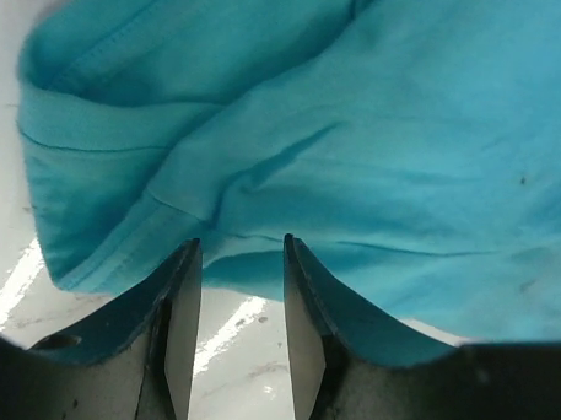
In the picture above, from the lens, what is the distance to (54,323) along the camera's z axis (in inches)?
7.26

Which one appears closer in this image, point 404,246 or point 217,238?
point 217,238

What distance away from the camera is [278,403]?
0.962 feet

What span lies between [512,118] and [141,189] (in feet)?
0.452

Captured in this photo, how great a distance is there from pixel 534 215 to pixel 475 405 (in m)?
0.216

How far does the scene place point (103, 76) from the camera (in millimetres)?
124

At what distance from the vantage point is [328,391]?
7.4 cm

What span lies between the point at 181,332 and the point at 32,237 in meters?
0.082

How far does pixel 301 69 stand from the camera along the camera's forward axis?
13.7 cm

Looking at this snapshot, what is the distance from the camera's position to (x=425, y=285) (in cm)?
23.4

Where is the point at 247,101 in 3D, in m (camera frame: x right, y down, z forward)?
(-0.010, -0.032, 0.138)

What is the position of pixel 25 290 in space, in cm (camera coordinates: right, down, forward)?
(-9.2, 2.9, 16.8)

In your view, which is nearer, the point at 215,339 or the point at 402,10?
the point at 402,10

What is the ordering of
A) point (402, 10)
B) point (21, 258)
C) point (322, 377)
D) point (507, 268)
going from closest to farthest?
point (322, 377) < point (402, 10) < point (21, 258) < point (507, 268)

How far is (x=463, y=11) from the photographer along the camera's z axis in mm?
145

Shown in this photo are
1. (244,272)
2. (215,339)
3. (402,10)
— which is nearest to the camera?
(402,10)

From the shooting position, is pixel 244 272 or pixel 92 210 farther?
pixel 244 272

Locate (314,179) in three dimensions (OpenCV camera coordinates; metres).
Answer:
(0.012, -0.010, 0.167)

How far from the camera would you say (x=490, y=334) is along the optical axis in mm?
302

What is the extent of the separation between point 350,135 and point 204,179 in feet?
0.162

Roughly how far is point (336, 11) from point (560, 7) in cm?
7.7

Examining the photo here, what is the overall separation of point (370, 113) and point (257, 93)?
40mm

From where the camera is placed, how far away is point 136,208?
0.147 meters
